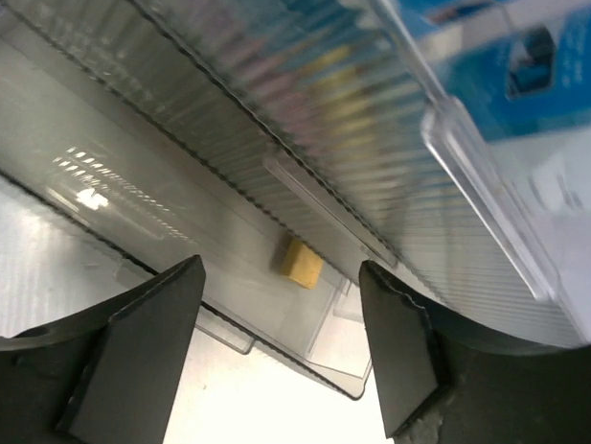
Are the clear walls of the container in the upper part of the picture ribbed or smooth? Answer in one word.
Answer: Ribbed
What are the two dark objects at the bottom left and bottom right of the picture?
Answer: They are the dark fingers of a gripper.
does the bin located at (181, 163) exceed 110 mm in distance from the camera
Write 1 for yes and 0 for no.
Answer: 1
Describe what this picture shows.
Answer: Two dark gripper fingers reach toward clear plastic containers with a small yellowish block near the middle, and there is a blue printed area at the upper right.
